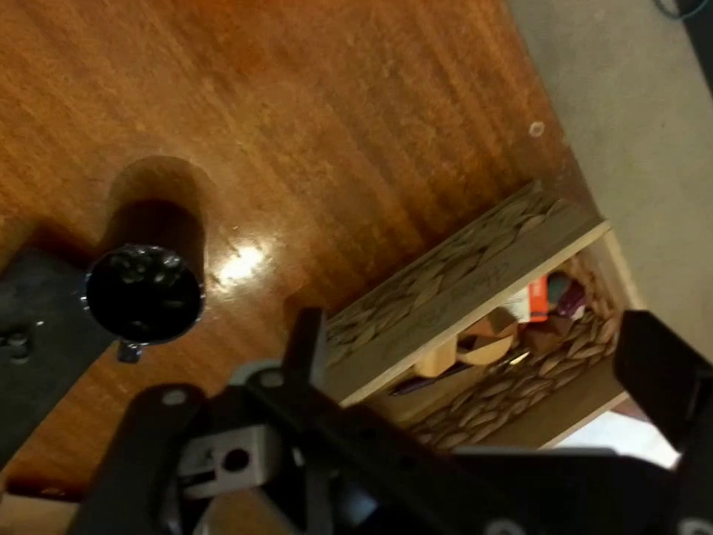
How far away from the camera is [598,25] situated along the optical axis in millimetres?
1330

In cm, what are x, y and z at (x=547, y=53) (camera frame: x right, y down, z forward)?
(47.0, -52.5, 133.3)

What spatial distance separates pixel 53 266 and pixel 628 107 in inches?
57.50

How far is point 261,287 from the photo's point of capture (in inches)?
20.16

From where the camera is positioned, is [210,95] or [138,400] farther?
[210,95]

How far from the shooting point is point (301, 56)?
430mm

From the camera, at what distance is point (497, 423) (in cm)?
57.3

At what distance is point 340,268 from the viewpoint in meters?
0.52

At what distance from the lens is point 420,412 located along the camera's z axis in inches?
24.21

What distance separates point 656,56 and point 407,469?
163.0 cm

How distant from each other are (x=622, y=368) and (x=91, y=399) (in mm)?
503

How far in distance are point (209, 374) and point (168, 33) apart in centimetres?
31.0

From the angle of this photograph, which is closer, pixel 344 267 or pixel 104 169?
pixel 104 169

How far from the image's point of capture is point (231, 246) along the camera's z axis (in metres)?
0.49

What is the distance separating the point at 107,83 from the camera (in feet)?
1.34

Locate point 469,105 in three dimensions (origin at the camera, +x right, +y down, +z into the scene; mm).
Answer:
(100, -142, 479)

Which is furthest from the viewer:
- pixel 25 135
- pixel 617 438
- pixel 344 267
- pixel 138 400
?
pixel 617 438

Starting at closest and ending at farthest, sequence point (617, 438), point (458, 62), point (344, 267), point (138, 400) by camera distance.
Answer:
point (138, 400) < point (458, 62) < point (344, 267) < point (617, 438)

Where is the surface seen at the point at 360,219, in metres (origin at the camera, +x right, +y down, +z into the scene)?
(0.004, -0.044, 0.504)

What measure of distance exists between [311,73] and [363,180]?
0.10m

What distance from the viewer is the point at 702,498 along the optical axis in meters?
0.07

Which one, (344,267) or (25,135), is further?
(344,267)

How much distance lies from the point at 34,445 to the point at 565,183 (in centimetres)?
57.7
